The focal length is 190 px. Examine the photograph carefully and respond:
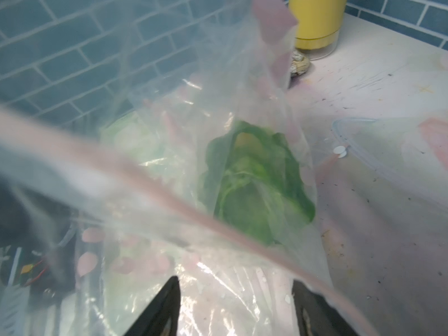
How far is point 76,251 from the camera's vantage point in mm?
297

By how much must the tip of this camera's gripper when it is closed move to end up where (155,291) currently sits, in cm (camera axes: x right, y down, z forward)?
(-9.2, 9.4, 14.8)

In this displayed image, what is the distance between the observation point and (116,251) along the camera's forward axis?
282mm

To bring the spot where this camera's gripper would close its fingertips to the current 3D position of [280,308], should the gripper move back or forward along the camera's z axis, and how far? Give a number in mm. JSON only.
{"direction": "forward", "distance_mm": 109}

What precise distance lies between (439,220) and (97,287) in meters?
0.446

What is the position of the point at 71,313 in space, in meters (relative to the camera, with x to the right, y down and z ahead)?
(-0.201, 0.181, 0.255)

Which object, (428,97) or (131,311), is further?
(428,97)

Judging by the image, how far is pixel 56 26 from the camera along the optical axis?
0.389 m

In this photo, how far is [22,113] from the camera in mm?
461

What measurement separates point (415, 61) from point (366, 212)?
1.112ft

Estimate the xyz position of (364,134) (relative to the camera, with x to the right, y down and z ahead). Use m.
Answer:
(0.230, -0.051, 0.298)

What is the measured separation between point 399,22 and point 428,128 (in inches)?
12.13

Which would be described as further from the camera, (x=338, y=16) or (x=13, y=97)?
(x=13, y=97)

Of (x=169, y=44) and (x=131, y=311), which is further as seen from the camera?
(x=169, y=44)

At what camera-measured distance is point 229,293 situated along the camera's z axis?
22.1cm

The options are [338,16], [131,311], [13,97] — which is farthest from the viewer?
[13,97]

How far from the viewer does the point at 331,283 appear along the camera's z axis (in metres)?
0.203

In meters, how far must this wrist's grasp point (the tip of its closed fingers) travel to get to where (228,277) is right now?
0.155

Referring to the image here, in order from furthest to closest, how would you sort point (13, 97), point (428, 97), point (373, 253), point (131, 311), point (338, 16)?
point (13, 97)
point (338, 16)
point (428, 97)
point (131, 311)
point (373, 253)

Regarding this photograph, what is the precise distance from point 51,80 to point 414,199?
0.690 m

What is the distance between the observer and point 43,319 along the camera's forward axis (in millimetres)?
260

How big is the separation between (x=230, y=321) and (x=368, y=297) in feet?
0.496

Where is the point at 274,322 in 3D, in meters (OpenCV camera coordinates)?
(0.055, 0.157, 0.197)

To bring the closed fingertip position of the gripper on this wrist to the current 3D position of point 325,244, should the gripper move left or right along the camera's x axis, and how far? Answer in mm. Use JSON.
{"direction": "right", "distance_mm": 121}

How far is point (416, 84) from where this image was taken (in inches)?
12.93

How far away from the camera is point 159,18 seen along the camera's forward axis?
1.448 ft

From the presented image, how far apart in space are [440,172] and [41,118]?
77.7 centimetres
